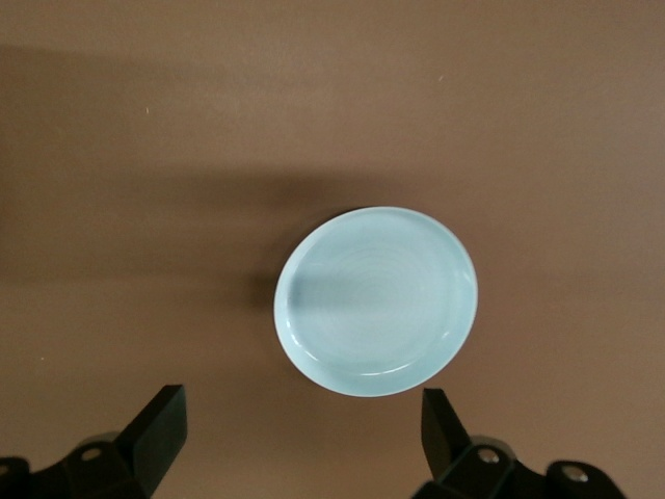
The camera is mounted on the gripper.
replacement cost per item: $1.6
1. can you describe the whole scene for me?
a pale blue plate sits on a plain brown surface, with soft shadows stretching off to its left. two black gripper fingers poke in from the bottom of the view. the plate is empty and there's nothing else much around it.
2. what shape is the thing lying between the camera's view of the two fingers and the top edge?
round, slightly oval
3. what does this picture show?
it shows an empty light blue plate on a brown surface, with the black fingers of a gripper at the bottom.
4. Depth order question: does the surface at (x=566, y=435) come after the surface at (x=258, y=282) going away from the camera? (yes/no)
Yes.
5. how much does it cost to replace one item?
it costs $1.6 to replace one item.
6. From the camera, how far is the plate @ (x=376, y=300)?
Around 37.5 centimeters.
